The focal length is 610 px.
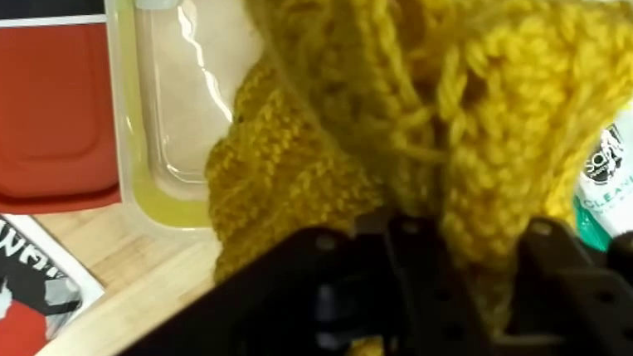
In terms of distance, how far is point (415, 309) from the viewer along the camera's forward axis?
0.095 m

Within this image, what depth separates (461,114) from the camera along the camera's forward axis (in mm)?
127

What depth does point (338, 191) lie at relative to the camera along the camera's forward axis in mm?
155

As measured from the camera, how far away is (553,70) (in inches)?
4.97

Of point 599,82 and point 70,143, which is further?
point 70,143

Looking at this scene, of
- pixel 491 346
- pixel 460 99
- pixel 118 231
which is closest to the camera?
pixel 491 346

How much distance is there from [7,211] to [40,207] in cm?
2.0

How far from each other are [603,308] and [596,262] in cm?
2.8

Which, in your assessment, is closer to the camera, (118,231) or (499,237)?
(499,237)

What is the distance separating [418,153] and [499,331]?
0.141ft

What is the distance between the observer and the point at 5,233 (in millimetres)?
409

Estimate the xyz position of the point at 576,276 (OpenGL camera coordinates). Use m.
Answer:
(0.044, -0.017, -0.103)

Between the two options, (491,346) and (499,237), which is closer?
(491,346)

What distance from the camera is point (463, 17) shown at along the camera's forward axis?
0.134 meters

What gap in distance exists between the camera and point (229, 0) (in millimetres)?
383

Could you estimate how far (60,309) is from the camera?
0.428m

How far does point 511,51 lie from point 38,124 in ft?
1.140

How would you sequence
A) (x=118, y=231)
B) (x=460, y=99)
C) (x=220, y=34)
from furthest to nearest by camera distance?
(x=118, y=231)
(x=220, y=34)
(x=460, y=99)

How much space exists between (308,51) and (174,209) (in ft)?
0.855

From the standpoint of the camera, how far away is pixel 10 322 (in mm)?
426

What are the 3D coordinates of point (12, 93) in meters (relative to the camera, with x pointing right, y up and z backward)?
(-0.191, 0.054, -0.387)

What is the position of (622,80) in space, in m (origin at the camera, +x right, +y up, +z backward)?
(0.069, 0.022, -0.135)

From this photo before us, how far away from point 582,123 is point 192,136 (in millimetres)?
304
